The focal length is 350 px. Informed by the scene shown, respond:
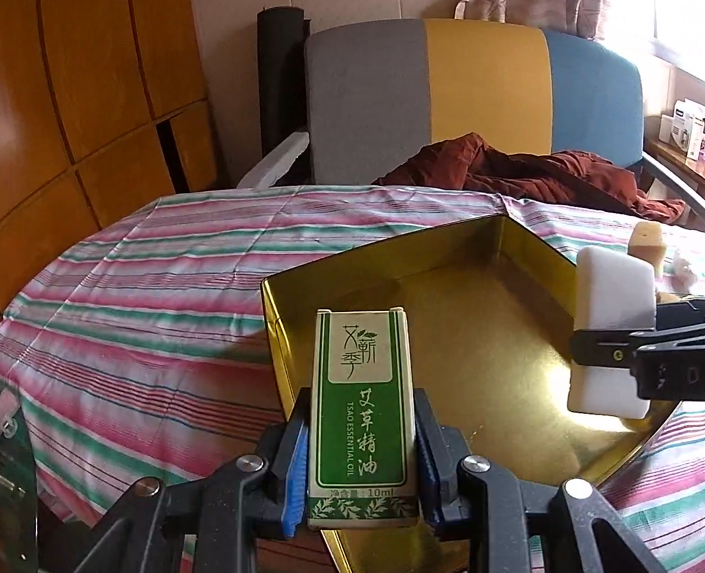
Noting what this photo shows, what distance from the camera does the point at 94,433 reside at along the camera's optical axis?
24.1 centimetres

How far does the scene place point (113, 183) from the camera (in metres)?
0.778

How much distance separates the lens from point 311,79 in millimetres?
927

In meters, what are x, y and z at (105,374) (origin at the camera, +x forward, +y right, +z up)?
(0.301, -0.273, -0.092)

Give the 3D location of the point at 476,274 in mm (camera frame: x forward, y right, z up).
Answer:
(352, 131, 13)

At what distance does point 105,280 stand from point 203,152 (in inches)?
35.96

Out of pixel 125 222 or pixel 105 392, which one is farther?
pixel 125 222

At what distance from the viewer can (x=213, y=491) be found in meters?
0.064

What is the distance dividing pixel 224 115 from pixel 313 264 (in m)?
1.277

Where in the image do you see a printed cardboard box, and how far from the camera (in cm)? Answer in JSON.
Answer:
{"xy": [361, 414], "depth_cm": 9.7}

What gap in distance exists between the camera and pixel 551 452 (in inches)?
7.61

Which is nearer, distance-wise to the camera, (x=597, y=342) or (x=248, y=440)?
(x=597, y=342)

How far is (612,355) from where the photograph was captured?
12.6 cm

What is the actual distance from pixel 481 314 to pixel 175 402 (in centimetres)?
29.2

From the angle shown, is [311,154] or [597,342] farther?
[311,154]

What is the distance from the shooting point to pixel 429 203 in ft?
1.607

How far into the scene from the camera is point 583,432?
0.198 m

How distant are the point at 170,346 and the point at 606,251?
387 millimetres
